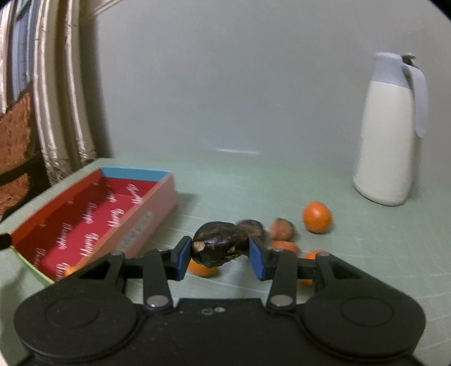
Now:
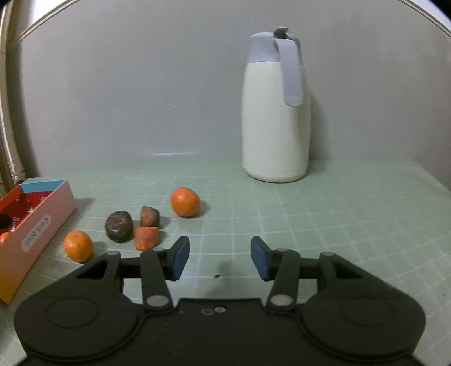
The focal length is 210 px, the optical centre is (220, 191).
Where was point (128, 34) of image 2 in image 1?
[236, 23]
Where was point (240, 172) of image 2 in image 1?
[350, 188]
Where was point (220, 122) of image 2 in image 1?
[330, 132]
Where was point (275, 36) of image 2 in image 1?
[403, 60]
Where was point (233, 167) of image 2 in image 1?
[341, 181]
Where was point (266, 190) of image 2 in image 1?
[378, 211]
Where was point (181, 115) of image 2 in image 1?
[292, 118]
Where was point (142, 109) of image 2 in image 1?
[249, 104]
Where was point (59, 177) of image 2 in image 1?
[141, 163]
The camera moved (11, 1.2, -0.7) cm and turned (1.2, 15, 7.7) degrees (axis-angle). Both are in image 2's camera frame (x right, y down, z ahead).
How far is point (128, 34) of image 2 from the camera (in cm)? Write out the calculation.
Match in image 1: (236, 23)
Lens distortion: too large to triangulate
Estimated depth ≈ 35.7 cm
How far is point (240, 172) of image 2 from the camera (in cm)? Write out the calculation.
Match in image 1: (350, 188)
Lens distortion: too large to triangulate
Estimated depth ≈ 41.2 cm
